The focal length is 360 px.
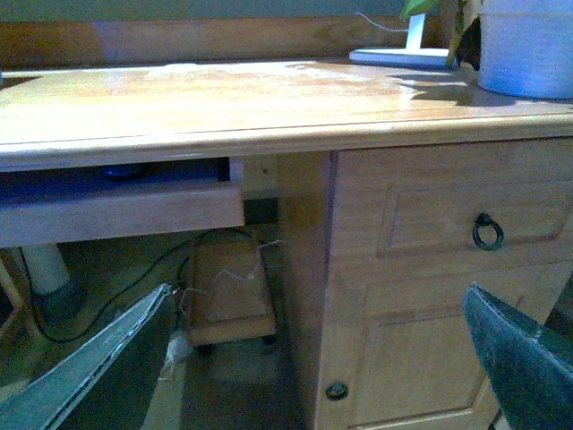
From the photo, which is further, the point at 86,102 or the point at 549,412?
the point at 86,102

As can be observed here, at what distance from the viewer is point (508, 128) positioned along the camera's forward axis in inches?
14.83

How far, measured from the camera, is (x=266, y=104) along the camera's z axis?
1.421ft

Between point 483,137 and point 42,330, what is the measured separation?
1247 millimetres

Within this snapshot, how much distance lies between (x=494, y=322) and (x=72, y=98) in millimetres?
557

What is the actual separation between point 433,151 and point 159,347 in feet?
1.202

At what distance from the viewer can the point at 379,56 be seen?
2.283ft

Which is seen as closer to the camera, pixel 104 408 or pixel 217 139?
pixel 104 408

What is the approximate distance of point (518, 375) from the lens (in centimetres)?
8.1

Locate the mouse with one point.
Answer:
(125, 169)

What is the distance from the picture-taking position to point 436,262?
18.82 inches

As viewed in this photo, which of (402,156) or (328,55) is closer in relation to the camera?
(402,156)

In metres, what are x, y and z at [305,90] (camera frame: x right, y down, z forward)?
(0.026, -0.180, 0.498)

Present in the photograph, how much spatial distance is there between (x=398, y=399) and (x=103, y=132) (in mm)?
640

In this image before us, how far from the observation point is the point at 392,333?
21.66 inches

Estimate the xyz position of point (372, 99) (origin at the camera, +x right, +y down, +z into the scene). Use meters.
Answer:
(0.106, -0.149, 0.444)

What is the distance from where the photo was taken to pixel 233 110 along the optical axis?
0.408 meters

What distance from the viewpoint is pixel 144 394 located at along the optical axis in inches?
3.34
